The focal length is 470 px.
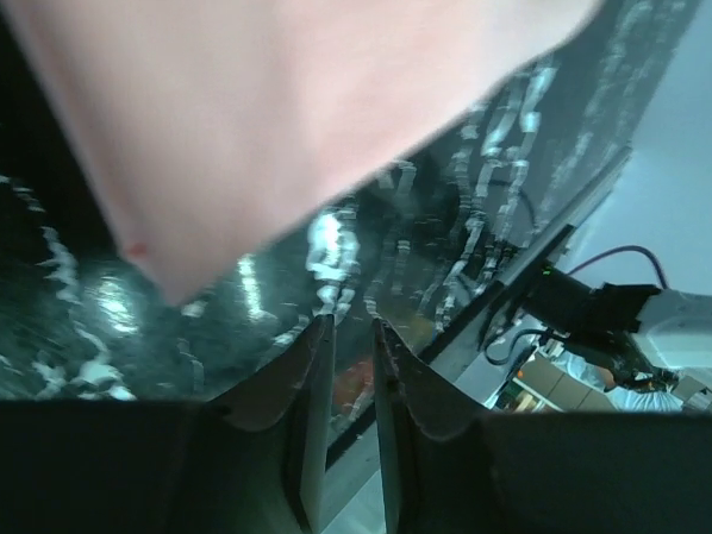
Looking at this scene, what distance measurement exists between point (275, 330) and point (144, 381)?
55 mm

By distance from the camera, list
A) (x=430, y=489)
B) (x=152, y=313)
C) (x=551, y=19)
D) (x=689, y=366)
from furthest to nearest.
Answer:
(x=689, y=366)
(x=551, y=19)
(x=152, y=313)
(x=430, y=489)

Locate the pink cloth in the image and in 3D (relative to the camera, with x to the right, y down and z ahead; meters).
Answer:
(285, 108), at (-0.017, -0.039, 0.113)

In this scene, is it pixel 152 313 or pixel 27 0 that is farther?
pixel 152 313

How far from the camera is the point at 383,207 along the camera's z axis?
20.0cm

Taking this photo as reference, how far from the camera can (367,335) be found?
26.5 centimetres

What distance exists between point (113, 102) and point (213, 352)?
0.10 meters

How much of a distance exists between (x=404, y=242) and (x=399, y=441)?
0.17 m

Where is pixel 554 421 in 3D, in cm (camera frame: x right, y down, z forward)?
(1.4, 1.1, 3.3)

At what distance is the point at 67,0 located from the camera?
74 millimetres

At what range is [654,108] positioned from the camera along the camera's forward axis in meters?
0.63

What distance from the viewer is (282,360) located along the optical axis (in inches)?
4.01

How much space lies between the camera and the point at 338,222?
180mm

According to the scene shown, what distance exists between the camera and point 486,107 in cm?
22.6

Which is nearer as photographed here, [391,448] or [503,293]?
[391,448]

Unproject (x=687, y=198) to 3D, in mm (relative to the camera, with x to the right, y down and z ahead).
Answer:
(489, -102, 675)

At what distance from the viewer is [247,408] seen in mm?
74
